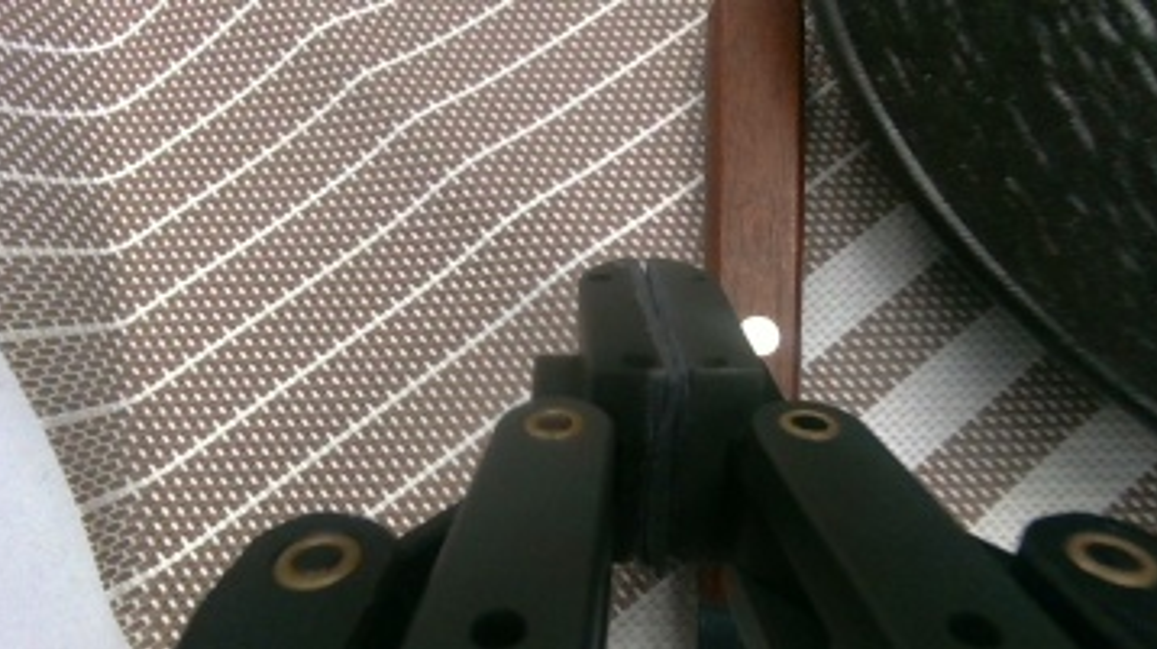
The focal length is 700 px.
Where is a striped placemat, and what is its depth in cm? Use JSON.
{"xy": [311, 208], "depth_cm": 11.8}
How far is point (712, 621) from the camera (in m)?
0.088
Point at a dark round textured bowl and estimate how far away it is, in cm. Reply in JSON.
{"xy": [1103, 179], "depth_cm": 10.3}
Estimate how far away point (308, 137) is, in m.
0.120
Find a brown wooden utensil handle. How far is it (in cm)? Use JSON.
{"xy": [751, 159], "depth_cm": 11.2}
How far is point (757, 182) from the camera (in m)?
0.110
